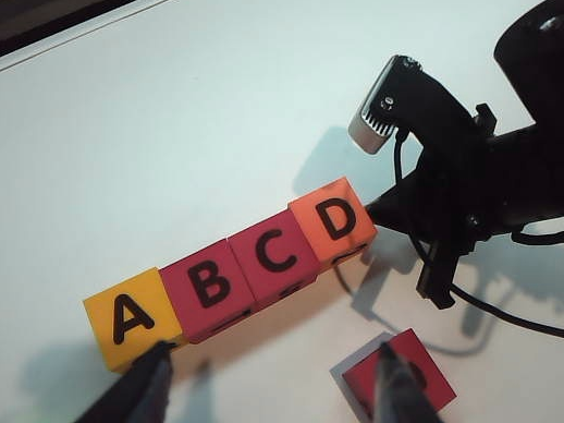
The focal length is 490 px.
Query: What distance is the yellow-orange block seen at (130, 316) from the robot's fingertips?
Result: That's about 268 millimeters.
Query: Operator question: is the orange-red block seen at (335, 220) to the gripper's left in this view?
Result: no
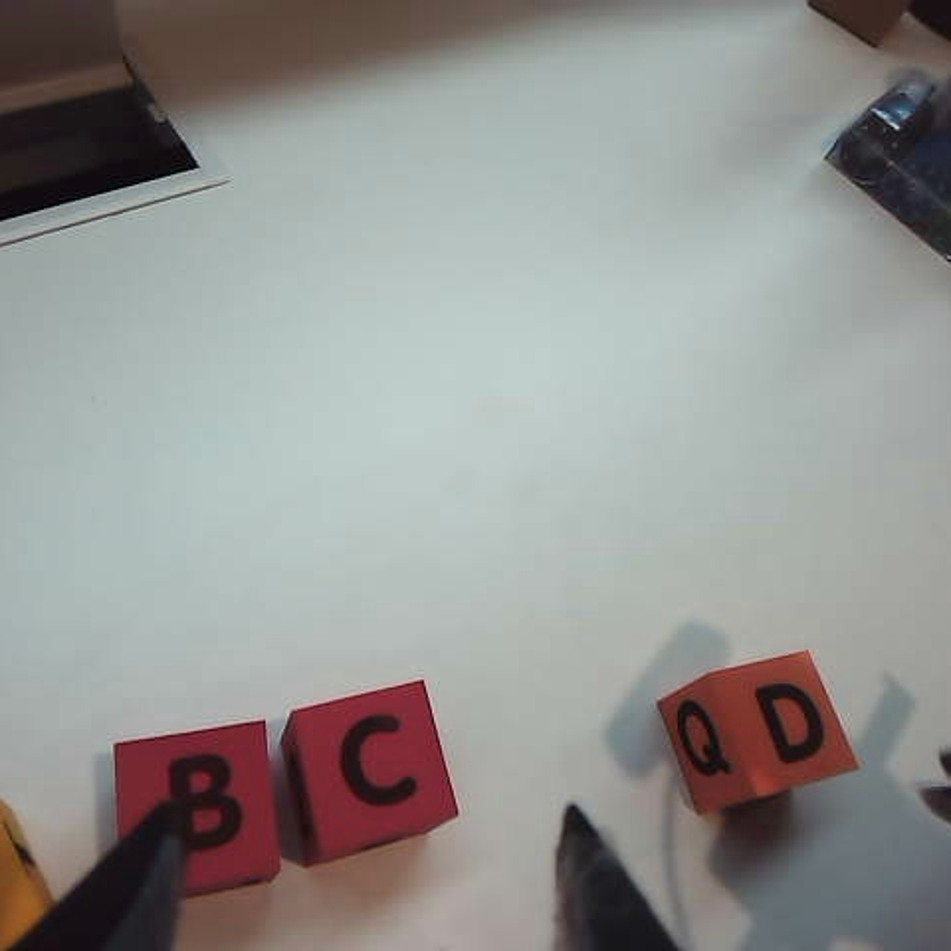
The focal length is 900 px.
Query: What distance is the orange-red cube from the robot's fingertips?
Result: That's about 305 millimeters.
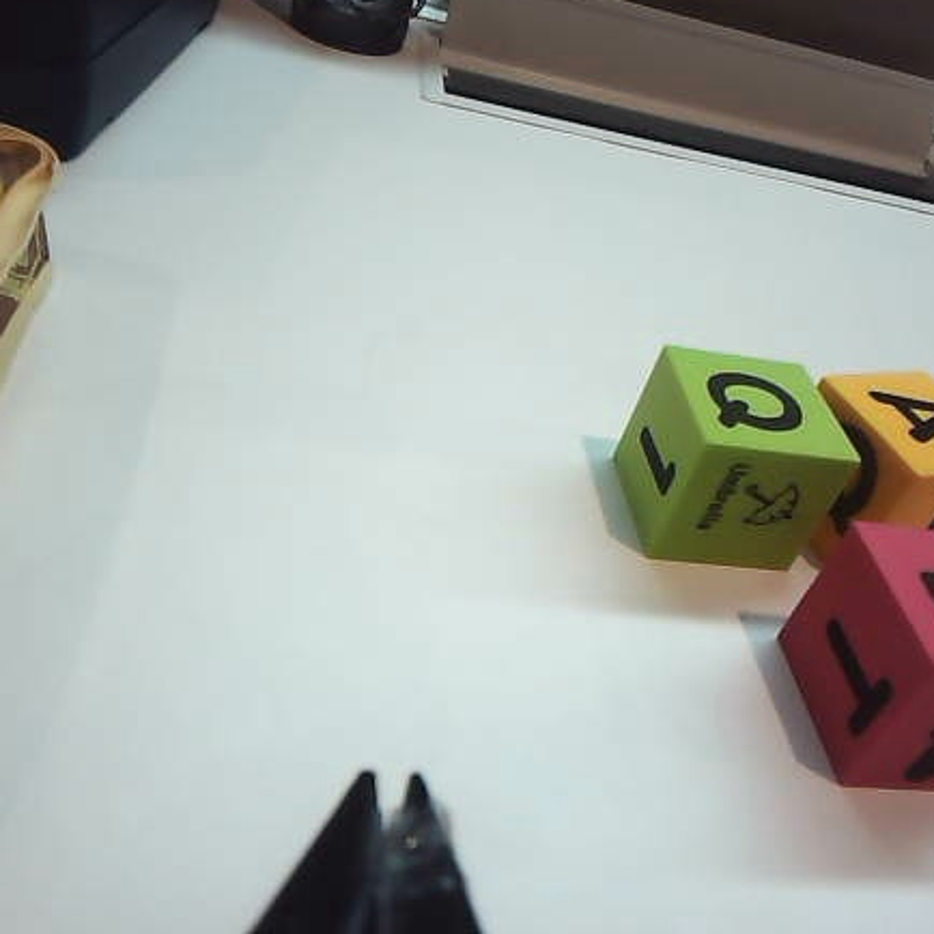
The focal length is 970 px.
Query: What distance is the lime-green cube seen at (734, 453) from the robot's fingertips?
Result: That's about 210 millimeters.
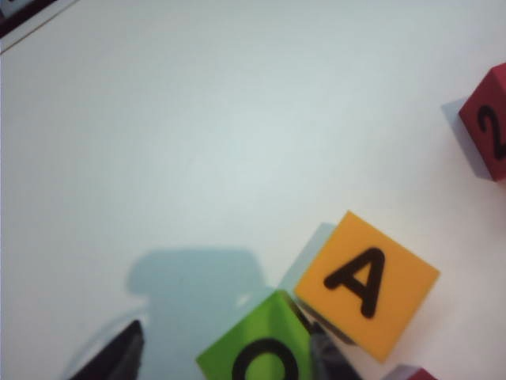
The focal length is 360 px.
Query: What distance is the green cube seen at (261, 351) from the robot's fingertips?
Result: That's about 84 millimeters.
